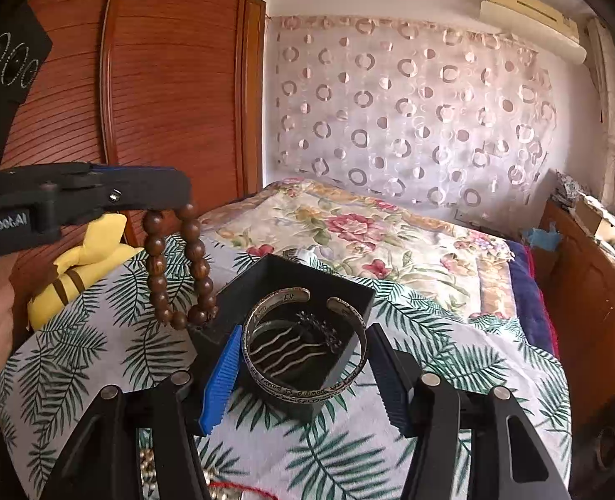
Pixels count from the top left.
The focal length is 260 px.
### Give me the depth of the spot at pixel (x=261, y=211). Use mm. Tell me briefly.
The spot at pixel (x=261, y=211) sits about 1093 millimetres away.

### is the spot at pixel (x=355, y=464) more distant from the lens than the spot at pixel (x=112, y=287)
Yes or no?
no

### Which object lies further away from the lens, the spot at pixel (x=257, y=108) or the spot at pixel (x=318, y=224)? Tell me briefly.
The spot at pixel (x=257, y=108) is further.

